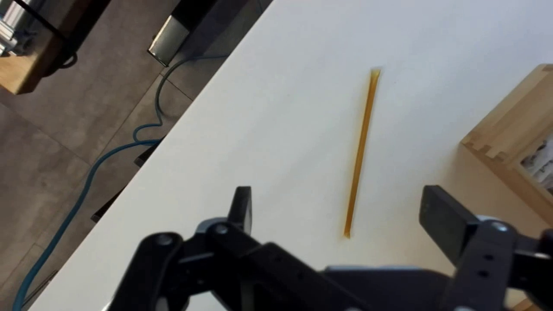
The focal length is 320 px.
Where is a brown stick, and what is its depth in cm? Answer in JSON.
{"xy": [361, 153], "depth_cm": 29.4}
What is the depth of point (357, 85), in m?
0.274
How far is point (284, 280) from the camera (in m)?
0.083
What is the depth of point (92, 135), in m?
1.211
